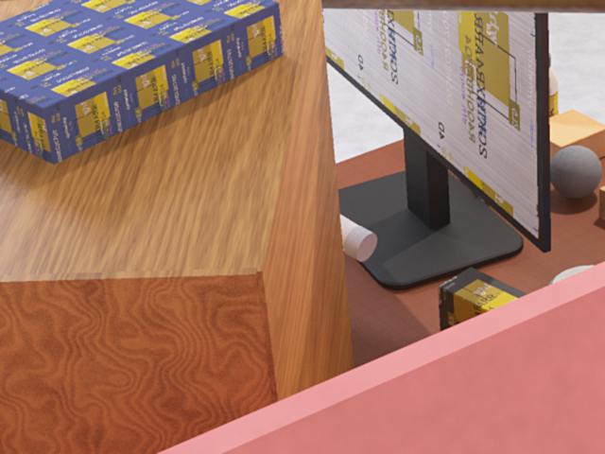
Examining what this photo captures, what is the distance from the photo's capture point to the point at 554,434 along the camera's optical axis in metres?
0.93

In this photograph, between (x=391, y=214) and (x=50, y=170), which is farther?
(x=391, y=214)

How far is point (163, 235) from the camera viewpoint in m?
0.95

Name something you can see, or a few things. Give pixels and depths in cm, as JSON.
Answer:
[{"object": "monitor", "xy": [458, 122], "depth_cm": 153.9}]

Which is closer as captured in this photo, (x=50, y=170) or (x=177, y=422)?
(x=177, y=422)

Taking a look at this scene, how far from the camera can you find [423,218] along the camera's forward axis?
171.9cm

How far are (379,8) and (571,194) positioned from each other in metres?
0.49

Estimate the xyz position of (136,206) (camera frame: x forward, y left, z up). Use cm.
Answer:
(98.4, 10.4, 1.3)

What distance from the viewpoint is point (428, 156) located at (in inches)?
65.60

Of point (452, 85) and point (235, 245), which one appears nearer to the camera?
point (235, 245)

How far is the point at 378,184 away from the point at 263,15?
0.69 metres

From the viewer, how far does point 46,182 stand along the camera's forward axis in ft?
3.35

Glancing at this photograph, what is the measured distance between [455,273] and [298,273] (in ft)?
1.95

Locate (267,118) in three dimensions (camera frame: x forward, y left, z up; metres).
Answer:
(1.074, 0.024, 0.074)

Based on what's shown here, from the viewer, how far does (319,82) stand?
4.116 feet

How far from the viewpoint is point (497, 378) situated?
88.1 cm

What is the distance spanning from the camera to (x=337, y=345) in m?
1.32

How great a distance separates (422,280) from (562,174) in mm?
221
